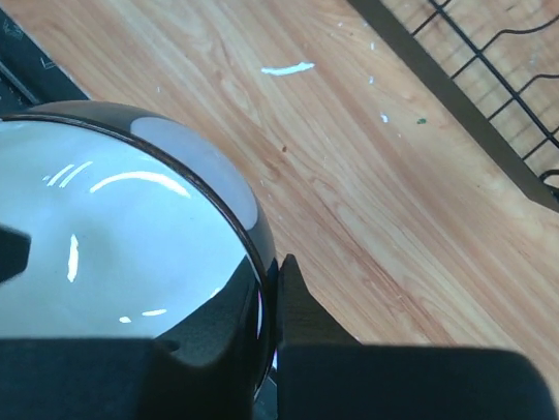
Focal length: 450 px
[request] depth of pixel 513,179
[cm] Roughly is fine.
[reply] 30 cm.
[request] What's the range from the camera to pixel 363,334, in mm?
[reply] 337 mm.
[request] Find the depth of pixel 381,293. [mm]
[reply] 328 mm.
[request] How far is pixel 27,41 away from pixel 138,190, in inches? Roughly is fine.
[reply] 8 in.
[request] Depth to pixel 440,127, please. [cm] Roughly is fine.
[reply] 30 cm.
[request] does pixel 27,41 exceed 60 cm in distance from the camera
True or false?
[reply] False.
